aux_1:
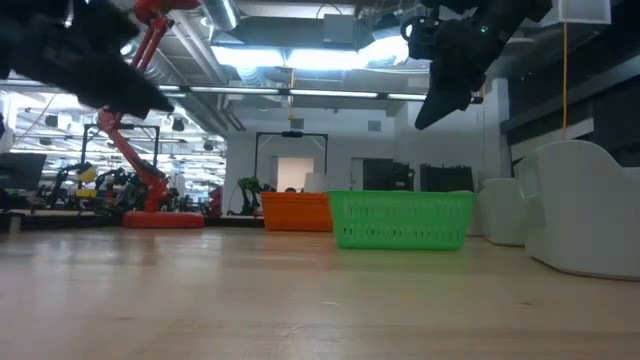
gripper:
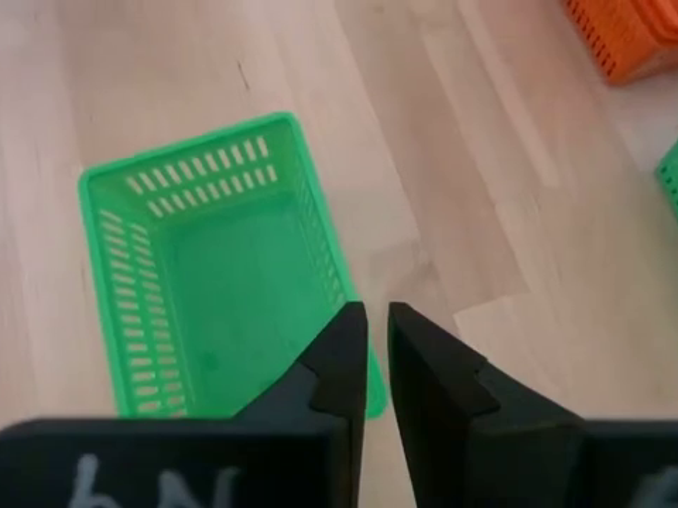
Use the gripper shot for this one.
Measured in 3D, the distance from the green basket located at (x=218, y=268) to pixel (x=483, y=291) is 15.1 cm.
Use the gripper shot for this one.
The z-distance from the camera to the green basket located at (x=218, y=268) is 26.3 cm.
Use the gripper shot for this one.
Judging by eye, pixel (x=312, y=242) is 24.8 cm from the camera.
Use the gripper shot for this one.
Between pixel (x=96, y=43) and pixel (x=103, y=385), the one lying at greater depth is pixel (x=96, y=43).
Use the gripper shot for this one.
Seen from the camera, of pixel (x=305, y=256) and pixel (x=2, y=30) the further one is pixel (x=2, y=30).
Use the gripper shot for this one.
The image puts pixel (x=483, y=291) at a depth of 25.7 cm.
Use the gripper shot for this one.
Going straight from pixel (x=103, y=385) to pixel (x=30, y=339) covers 5.2 cm.
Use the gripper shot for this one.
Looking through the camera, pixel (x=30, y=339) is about 25.5 cm away.
